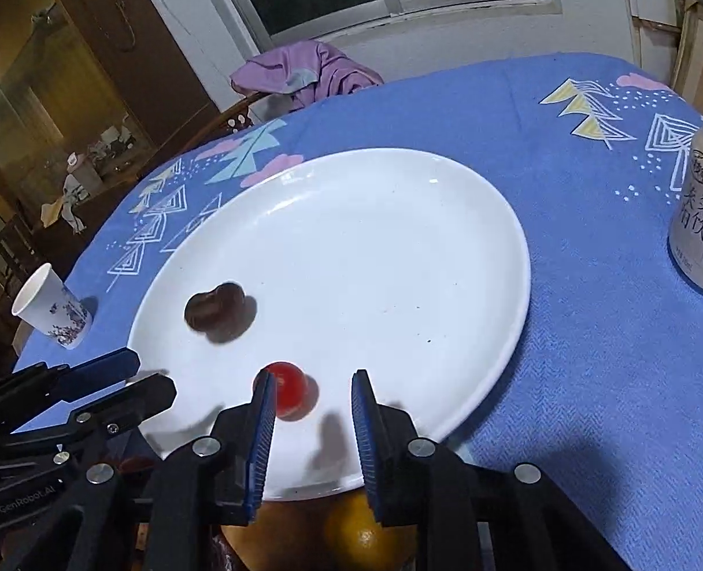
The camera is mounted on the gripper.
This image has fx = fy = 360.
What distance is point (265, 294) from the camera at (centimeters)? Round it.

Around 24 centimeters.

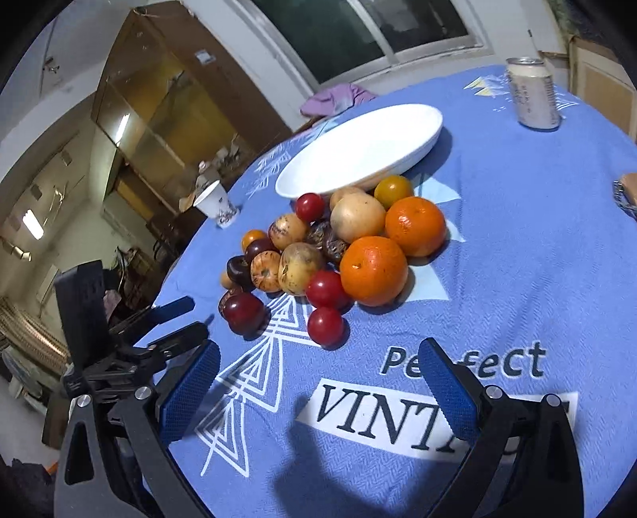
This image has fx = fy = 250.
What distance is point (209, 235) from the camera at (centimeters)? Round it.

Around 50 centimeters.

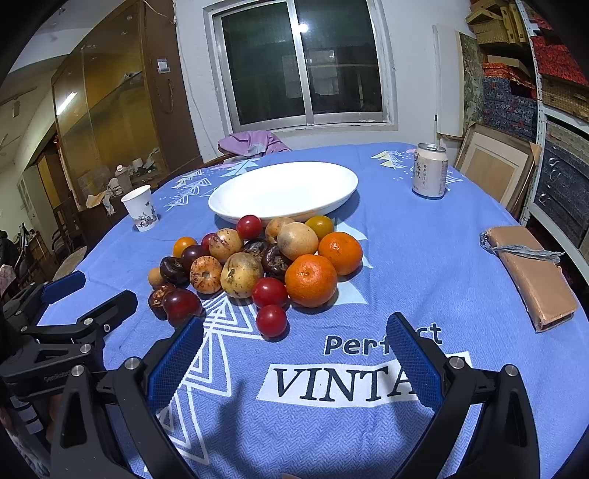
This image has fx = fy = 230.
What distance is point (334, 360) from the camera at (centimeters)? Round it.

Around 16 centimeters.

